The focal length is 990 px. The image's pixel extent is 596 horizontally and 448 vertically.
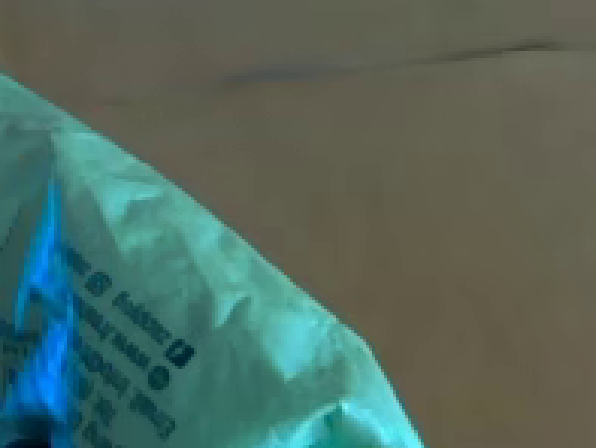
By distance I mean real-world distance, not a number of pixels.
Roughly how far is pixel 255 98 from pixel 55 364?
0.592ft

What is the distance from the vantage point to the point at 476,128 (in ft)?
0.84

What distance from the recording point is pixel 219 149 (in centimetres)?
26.4

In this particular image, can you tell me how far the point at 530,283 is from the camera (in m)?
0.29

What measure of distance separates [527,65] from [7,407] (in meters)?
0.19

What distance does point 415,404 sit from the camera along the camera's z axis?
0.32m

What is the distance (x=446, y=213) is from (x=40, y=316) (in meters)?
0.20

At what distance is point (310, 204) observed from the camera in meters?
0.27

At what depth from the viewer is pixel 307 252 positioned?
28.3cm

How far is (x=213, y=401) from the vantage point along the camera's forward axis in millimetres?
75

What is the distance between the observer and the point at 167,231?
81mm

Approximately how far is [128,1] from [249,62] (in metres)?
0.03

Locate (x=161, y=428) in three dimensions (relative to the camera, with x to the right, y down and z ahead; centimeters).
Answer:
(-1.1, 1.5, 7.5)

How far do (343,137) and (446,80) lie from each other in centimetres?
3.0

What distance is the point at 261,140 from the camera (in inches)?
10.30

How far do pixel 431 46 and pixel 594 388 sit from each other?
122 millimetres

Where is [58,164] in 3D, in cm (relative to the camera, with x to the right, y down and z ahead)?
(-2.1, -0.5, 8.2)

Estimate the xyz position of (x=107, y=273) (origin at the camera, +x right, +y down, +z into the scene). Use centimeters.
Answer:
(-1.5, 0.4, 7.8)
